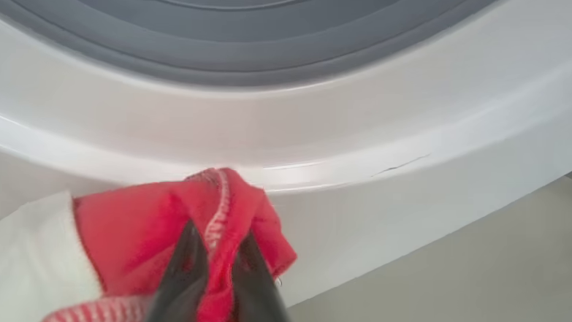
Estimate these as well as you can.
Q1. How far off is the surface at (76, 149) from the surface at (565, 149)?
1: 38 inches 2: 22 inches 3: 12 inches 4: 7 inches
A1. 3

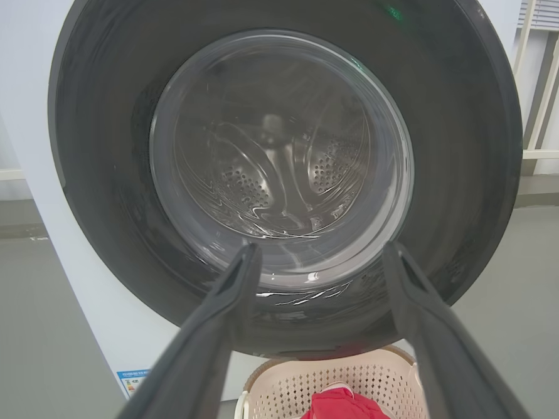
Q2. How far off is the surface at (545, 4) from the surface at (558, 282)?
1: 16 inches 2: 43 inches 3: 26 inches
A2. 2

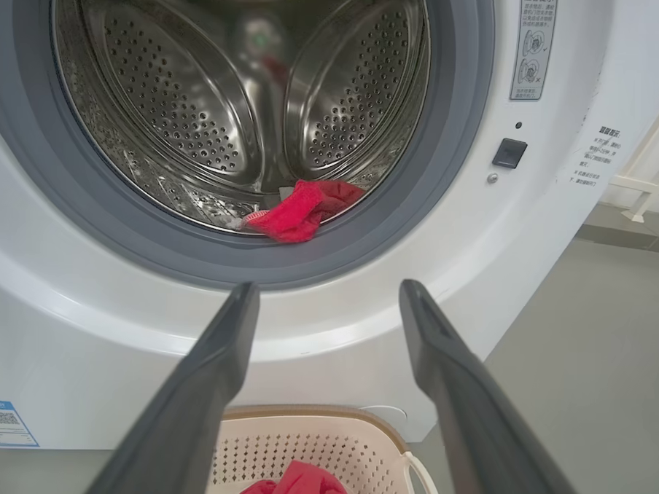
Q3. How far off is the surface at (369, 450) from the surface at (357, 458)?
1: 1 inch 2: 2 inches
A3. 1

